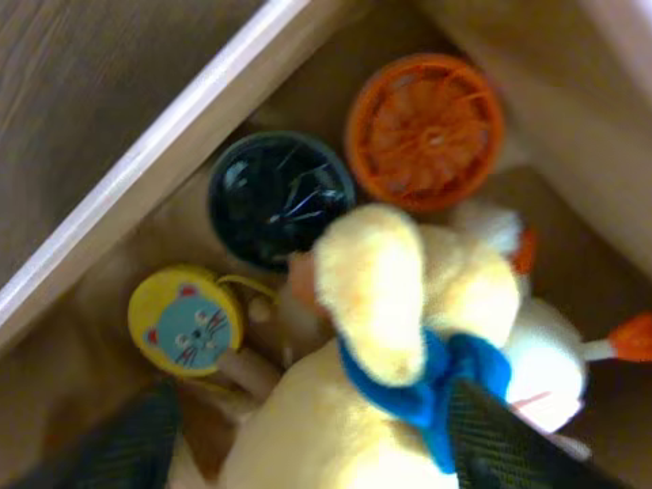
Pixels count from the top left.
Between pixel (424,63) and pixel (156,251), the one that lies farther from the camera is pixel (156,251).
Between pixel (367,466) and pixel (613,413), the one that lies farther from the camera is pixel (613,413).
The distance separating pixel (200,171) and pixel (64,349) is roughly 8.7 cm.
